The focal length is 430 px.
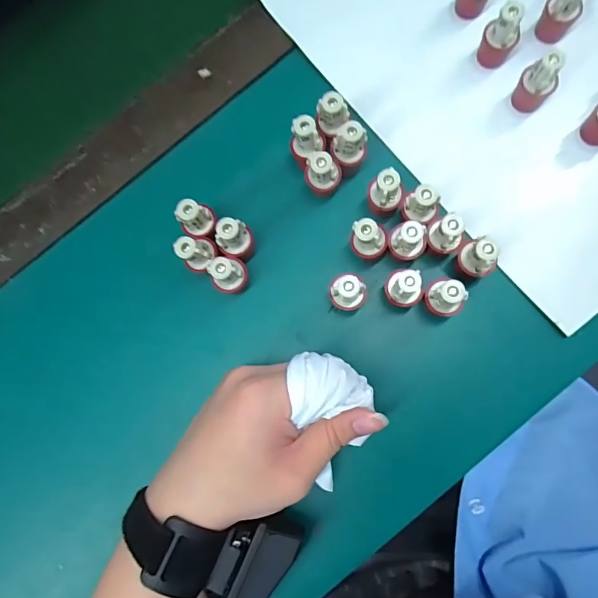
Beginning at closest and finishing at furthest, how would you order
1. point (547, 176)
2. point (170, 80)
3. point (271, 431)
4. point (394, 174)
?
point (271, 431) < point (394, 174) < point (547, 176) < point (170, 80)

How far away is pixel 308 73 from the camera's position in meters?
0.322

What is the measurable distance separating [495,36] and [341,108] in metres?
0.118

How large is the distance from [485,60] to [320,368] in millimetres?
255

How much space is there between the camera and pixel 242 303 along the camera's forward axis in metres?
0.310

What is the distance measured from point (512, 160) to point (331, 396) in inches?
8.40

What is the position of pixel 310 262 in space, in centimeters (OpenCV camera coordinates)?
(0.8, -2.6, 30.4)

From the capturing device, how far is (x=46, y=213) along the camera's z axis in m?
0.323

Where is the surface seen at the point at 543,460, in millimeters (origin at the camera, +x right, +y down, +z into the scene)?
(193, 127, 342)

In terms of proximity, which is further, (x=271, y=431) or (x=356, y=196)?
(x=356, y=196)

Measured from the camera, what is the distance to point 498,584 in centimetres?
31.4

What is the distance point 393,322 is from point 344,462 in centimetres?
9.8

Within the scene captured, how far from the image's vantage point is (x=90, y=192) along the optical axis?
324mm

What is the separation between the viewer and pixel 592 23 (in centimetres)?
30.9

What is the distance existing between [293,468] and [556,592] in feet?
0.764

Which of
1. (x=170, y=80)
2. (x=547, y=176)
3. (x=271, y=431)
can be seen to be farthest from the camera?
(x=170, y=80)

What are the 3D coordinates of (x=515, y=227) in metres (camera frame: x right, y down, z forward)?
(0.149, -0.049, 0.297)

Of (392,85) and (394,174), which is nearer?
(394,174)

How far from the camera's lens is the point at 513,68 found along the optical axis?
309mm

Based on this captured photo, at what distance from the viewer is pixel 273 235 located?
30.9 centimetres

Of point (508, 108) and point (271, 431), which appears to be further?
point (508, 108)

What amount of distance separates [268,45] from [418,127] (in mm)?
130

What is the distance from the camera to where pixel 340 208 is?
30.6 cm
